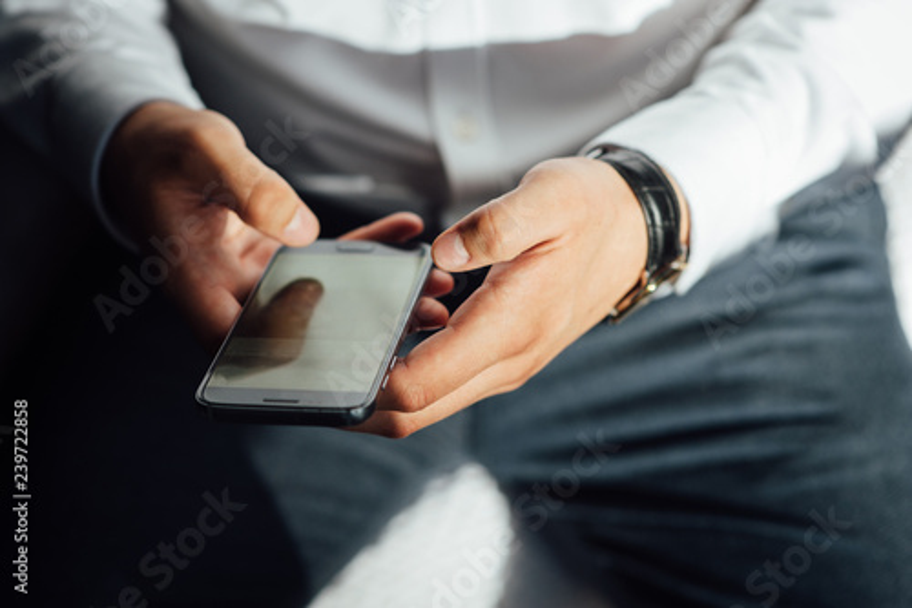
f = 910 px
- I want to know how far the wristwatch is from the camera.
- The depth is 0.436 m.
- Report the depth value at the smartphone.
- Estimated at 0.369 m.
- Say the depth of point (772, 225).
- That's 0.545 m.
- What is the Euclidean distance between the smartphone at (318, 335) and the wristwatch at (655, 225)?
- That's roughly 0.173 m.
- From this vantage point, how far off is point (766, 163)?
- Point (766, 163) sits about 0.478 m away.
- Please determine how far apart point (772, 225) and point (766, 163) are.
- Estimated: 0.077 m.
